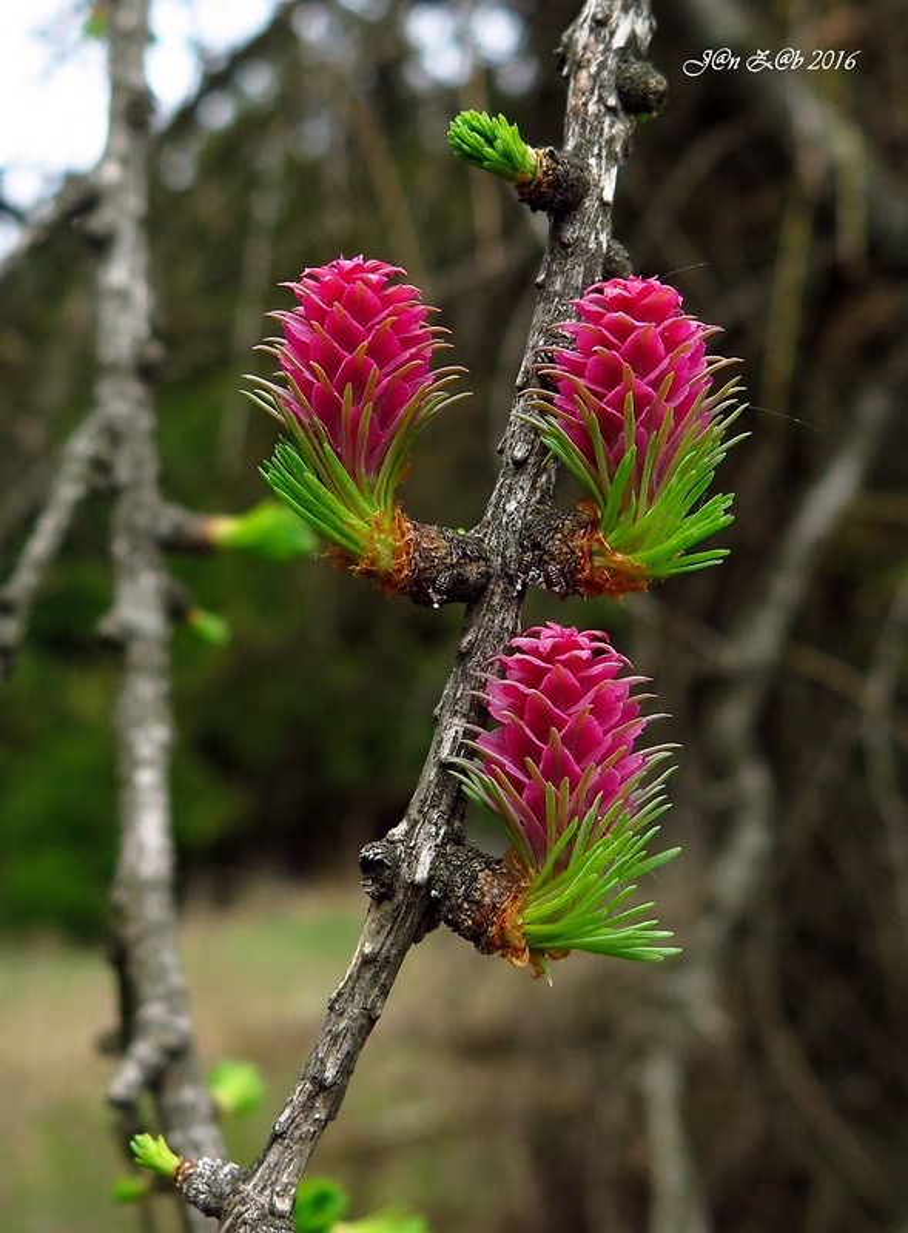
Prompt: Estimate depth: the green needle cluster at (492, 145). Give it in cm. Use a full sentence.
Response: The estimated depth of the green needle cluster at (492, 145) from the camera is 12.5 cm.

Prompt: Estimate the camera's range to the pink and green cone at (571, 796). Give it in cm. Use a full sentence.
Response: From the viewpoint of this photo, the pink and green cone at (571, 796) is 11.7 cm away.

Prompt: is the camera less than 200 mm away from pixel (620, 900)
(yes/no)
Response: Yes

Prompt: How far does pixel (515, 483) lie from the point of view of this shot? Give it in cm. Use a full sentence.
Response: In this image, the depth of pixel (515, 483) is roughly 12.3 cm.

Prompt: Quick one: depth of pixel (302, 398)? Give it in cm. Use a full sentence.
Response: In this image, the depth of pixel (302, 398) is roughly 12.1 cm.

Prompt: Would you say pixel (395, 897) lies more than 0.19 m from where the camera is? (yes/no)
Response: No

